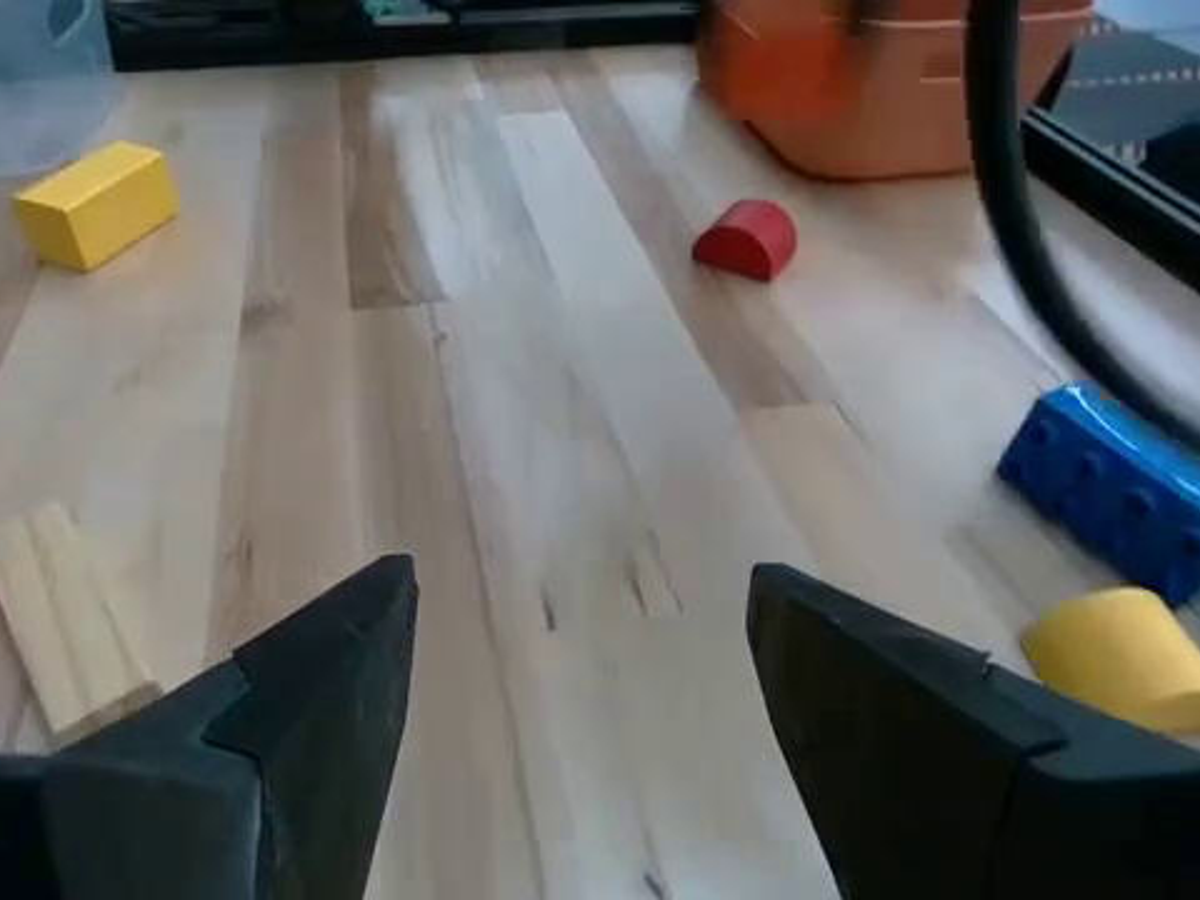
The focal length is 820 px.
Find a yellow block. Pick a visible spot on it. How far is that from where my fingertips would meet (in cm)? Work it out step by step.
Where the fingertips would meet: pixel (591, 595), depth ≈ 10.9 cm
Yellow block: pixel (108, 198), depth ≈ 34.5 cm
Forward = object depth − fingertip depth = 34.5 − 10.9 = 23.6 cm
Right of the fingertips ≈ -18.2 cm
Down from the fingertips ≈ -12.8 cm
Total distance = √(forward² + right² + down²) = √(23.6² + (-18.2)² + (-12.8)²) = 32.4 cm
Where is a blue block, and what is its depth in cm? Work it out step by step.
Location: (1136, 498)
Edges: (1098, 556), (1171, 446)
Apparent size = √((1171 − 1098)² + (556 − 446)²) = 132 px
Real size ≈ 3.7 cm
Distance from the camera = focal length × real size ÷ apparent size = 820 × 3.7 ÷ 132 = 23.0 cm
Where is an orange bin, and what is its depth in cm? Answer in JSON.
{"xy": [853, 101], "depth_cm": 37.7}
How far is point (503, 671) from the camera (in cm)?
21.4
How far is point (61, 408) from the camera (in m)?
0.29
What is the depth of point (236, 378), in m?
0.30
